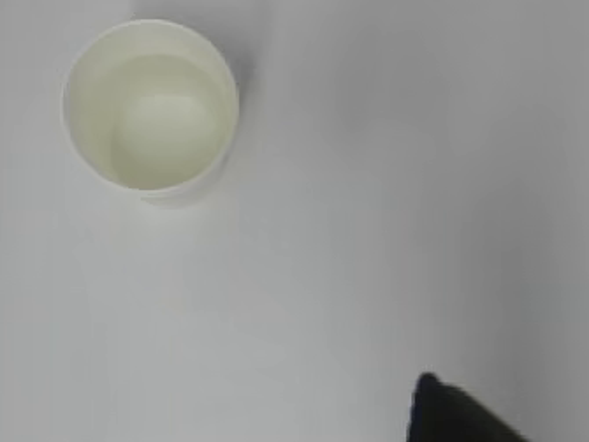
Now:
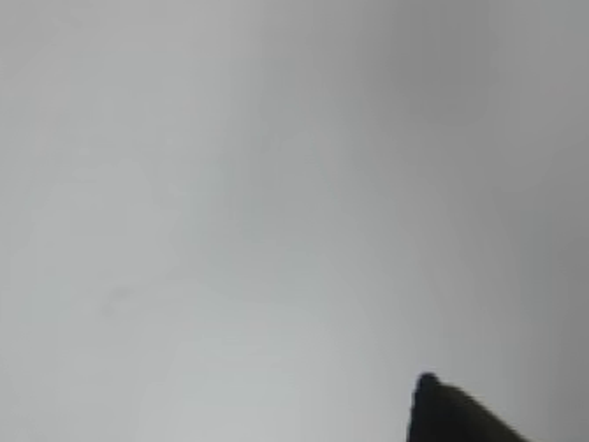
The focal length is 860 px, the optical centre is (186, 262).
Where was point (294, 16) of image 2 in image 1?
out of view
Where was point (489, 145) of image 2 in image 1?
out of view
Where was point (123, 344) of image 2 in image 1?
out of view
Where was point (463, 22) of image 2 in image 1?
out of view
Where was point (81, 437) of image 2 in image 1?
out of view
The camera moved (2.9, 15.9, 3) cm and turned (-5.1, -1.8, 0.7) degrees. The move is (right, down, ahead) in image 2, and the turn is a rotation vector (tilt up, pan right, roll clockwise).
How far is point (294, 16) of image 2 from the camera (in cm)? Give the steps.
Match in image 1: out of view, so can't triangulate
Depth by eye: about 38.9 cm
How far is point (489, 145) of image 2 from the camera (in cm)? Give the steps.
Match in image 1: out of view, so can't triangulate
Depth by eye: about 37.3 cm
